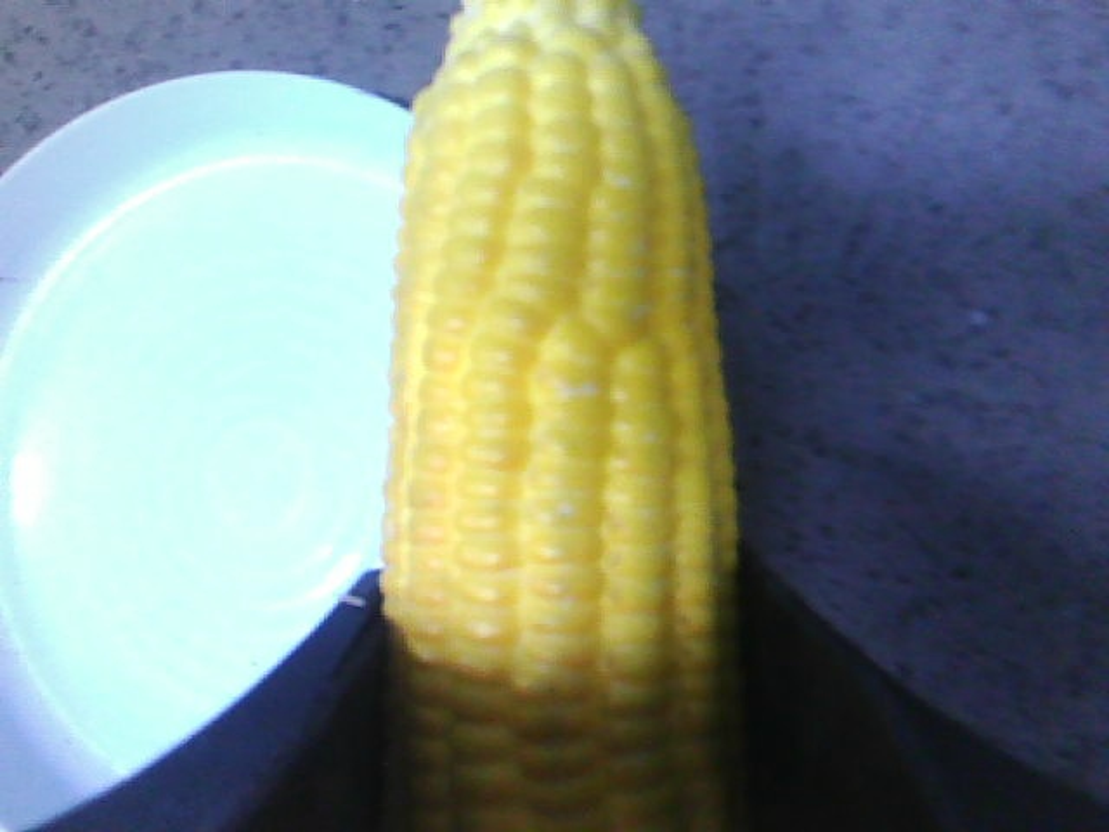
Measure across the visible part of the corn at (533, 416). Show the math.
Physical size ≈ 4.2 cm
Edge pixels: (394, 416), (726, 416)
Apparent size = 726 − 394 = 332 px
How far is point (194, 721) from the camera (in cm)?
20.4
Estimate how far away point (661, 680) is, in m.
0.083
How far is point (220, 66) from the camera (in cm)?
22.1
